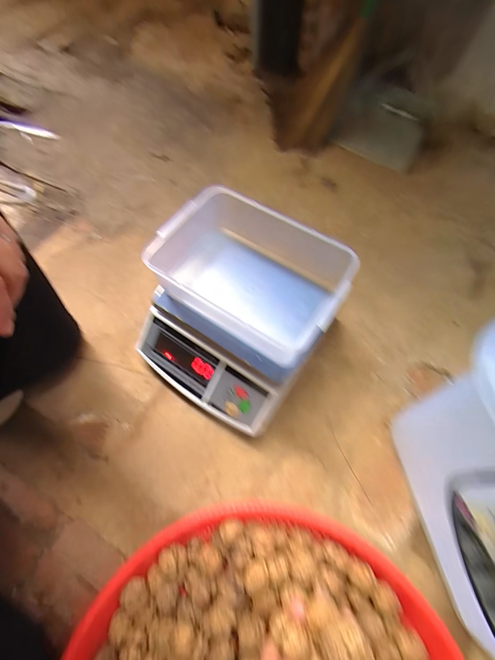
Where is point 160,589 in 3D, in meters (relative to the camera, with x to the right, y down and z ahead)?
(-0.113, 0.337, 0.362)

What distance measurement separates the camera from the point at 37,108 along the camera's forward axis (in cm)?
89.8

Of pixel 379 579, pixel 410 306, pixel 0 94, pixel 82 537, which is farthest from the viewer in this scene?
pixel 0 94

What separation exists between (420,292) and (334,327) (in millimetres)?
221

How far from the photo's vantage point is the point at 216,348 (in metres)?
0.454

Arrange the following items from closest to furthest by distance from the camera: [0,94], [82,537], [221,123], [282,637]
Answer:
[282,637] → [82,537] → [221,123] → [0,94]

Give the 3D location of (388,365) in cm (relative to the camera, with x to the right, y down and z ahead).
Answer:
(26.7, 6.7, 53.1)

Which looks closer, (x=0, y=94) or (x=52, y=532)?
(x=52, y=532)

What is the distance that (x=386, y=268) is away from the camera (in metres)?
0.628

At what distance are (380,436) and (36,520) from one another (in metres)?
0.582

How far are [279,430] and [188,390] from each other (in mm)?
175

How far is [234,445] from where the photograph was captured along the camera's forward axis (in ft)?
1.587

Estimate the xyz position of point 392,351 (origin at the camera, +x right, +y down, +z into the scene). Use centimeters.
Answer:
(28.1, 4.2, 54.2)

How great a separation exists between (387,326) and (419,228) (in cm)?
28.6

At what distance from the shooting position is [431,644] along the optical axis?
349mm

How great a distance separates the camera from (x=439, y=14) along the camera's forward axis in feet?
2.440

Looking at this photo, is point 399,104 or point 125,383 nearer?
point 125,383

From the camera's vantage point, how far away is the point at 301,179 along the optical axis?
29.22 inches

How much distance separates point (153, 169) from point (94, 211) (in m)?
0.195

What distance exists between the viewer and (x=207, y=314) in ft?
1.474

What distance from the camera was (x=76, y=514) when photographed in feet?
1.480

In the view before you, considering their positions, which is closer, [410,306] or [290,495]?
[290,495]

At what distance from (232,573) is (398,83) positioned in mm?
1138
